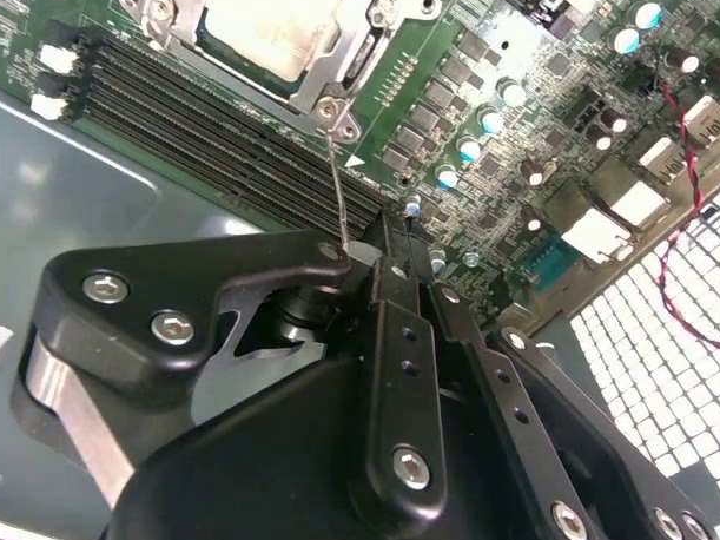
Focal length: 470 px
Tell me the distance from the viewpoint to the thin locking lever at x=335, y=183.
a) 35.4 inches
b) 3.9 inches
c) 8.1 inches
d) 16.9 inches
c) 8.1 inches

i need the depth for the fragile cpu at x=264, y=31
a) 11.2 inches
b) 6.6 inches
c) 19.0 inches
b) 6.6 inches

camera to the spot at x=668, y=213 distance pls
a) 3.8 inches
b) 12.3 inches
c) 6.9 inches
c) 6.9 inches

